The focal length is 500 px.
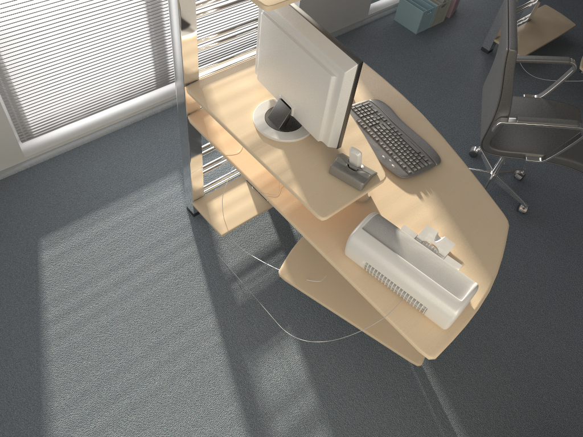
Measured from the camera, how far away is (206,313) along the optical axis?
7.95ft

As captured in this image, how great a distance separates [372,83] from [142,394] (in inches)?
69.7

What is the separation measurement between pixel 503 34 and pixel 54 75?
229cm

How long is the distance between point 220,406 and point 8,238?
1382 millimetres

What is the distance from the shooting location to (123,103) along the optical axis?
3.17 meters

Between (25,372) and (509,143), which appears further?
(509,143)

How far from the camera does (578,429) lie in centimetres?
228

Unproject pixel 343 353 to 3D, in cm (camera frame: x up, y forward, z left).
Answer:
(-64, 238, -25)

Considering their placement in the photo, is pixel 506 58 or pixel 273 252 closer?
pixel 506 58

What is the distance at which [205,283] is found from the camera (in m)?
2.52

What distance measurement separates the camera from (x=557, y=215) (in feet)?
10.0

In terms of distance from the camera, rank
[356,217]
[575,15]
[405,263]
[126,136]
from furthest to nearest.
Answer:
1. [575,15]
2. [126,136]
3. [356,217]
4. [405,263]

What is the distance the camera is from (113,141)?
3.03 metres

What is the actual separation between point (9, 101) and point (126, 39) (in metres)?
0.70

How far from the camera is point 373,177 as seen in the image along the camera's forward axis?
6.09ft

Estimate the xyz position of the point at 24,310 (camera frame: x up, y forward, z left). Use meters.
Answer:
(-0.43, 2.33, 1.23)

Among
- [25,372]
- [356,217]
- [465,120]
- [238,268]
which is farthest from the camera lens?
[465,120]

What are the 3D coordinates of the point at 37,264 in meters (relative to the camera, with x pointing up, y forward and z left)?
(-0.23, 2.48, 1.25)

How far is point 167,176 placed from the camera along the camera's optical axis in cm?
291

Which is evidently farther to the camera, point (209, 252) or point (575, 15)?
point (575, 15)

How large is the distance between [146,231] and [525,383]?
202 cm

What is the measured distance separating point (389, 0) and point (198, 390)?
140 inches

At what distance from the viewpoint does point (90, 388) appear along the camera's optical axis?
2.15m
